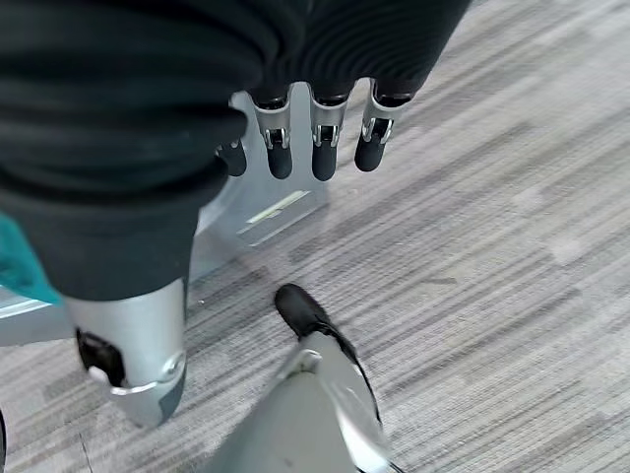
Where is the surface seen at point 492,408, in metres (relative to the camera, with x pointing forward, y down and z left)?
(0.486, 0.247, -0.301)

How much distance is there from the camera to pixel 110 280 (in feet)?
0.206

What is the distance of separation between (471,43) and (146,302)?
2.405 feet

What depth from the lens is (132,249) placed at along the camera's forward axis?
6.5cm

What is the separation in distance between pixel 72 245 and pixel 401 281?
509 millimetres

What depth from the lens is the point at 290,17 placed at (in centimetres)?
6.2

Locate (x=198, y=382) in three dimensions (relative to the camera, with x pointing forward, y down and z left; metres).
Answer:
(0.534, 0.227, 0.176)

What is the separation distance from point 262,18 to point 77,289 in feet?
0.211

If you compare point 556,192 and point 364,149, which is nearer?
point 364,149

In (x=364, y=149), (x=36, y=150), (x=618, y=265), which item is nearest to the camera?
(x=36, y=150)

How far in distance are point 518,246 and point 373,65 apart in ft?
1.792

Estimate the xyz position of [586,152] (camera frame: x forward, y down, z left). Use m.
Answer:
(0.518, -0.166, -0.480)

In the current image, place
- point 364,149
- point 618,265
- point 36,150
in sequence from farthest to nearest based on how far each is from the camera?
point 618,265
point 364,149
point 36,150

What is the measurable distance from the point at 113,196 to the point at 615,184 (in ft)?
2.355

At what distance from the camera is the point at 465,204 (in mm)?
530

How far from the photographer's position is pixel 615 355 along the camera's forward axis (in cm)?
47.4

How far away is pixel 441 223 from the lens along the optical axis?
1.741ft

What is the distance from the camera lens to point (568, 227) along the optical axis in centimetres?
50.6

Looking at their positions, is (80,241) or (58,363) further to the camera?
(58,363)

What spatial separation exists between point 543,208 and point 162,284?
2.056ft

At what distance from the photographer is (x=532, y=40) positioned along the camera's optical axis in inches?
22.04

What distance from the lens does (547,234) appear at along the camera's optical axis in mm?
509

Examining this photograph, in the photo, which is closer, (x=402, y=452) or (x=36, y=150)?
(x=36, y=150)
